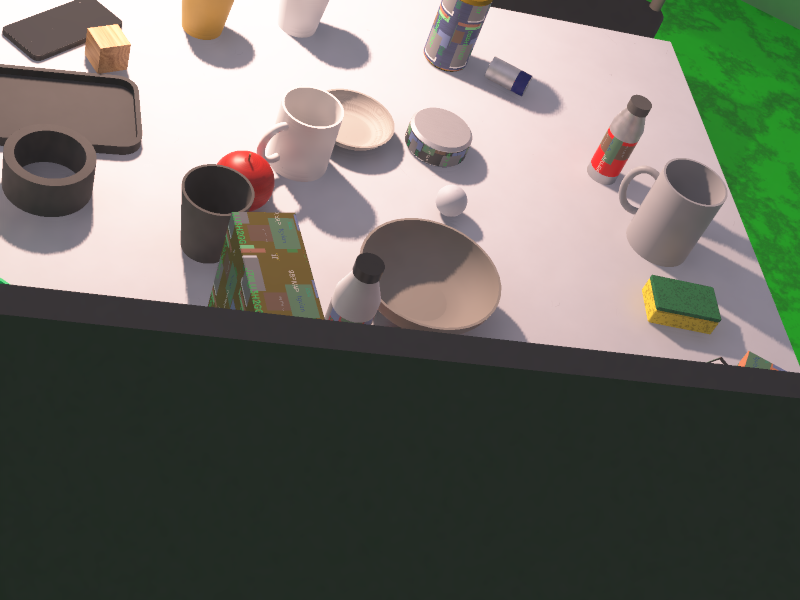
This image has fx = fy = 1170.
So which is further, the spot at pixel (23, 246) or the mug at (671, 213)?
the mug at (671, 213)

So how far away from us is the spot at pixel (297, 354) in this picture in metres?
0.62 m

Which has the larger distance to the camera, the spot at pixel (611, 513) or the ball at (451, 200)?
the ball at (451, 200)

